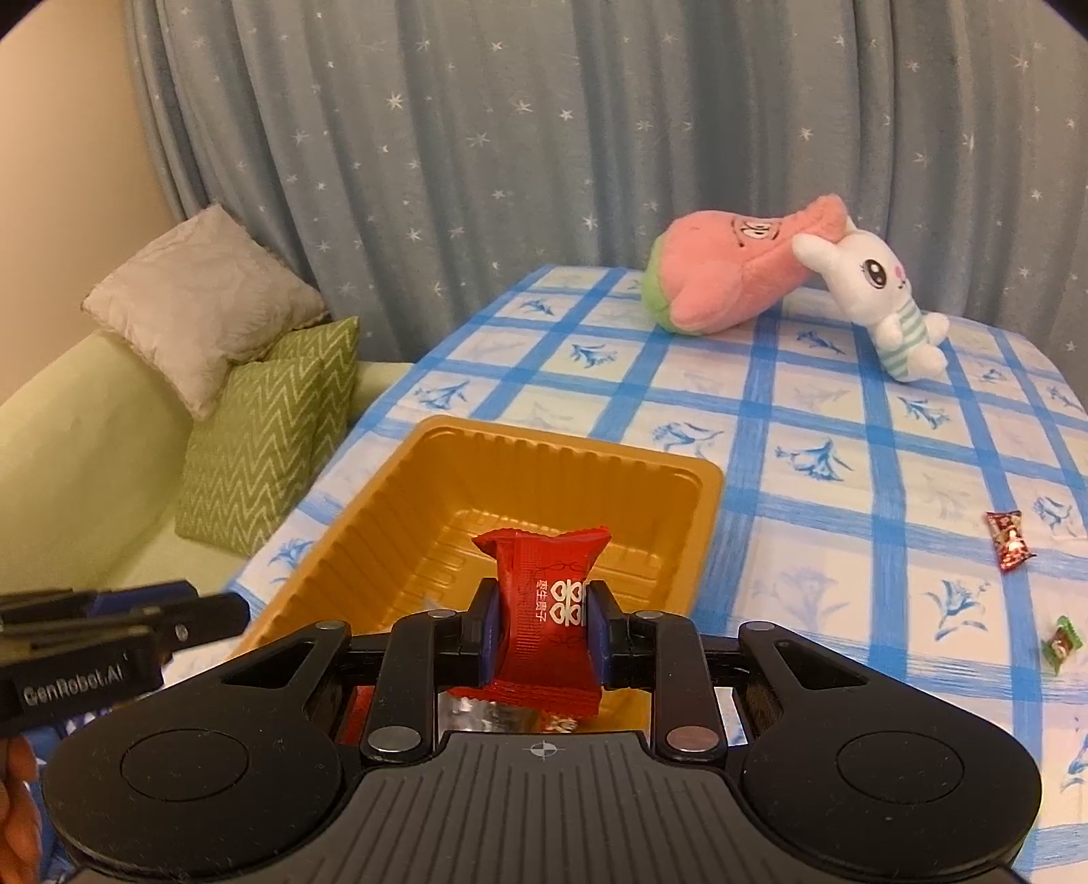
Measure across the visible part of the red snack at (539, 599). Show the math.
Physical size ≈ 4.9 cm
Opposite edges: (524, 706), (549, 536)
Apparent size = √((549 - 524)² + (706 - 536)²) = 172 px
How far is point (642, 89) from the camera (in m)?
0.552
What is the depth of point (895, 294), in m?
0.376
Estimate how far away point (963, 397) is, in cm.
39.3
